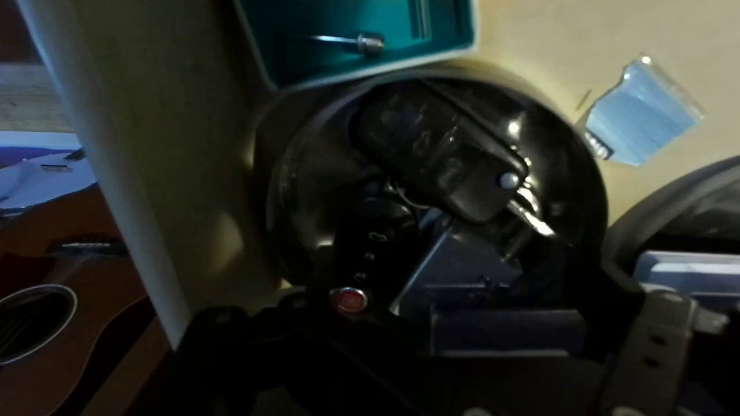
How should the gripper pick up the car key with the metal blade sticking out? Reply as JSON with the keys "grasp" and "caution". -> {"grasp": "hold the black plastic body by its sides", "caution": "avoid pressing the buttons or pulling on the metal blade"}
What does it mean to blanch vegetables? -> Boil them briefly, then chill in ice water.
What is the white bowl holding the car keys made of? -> The bowl is black, not white; its material is unclear.
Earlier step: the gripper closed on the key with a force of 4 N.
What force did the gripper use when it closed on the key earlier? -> The gripper closed on the key with a force of 4 N.
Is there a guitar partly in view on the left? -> Yes, there is.
What's the depth of the bowl at pixel x=318, y=149 in this frame in cm? Number only. -> 16.6
